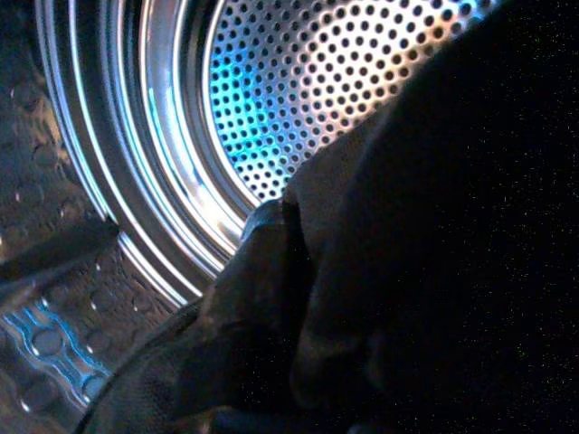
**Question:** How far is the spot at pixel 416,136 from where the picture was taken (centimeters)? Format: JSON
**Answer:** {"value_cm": 6.2}

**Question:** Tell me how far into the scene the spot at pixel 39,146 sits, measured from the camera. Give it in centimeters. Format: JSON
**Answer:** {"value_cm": 37.0}

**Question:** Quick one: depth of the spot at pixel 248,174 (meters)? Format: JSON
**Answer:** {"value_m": 0.441}

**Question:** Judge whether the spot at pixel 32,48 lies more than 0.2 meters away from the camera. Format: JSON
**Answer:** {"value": true}

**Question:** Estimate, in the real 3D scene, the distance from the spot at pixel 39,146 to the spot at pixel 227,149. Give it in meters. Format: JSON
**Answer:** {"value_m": 0.193}

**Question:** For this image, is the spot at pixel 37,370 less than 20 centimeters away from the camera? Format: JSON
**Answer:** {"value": false}

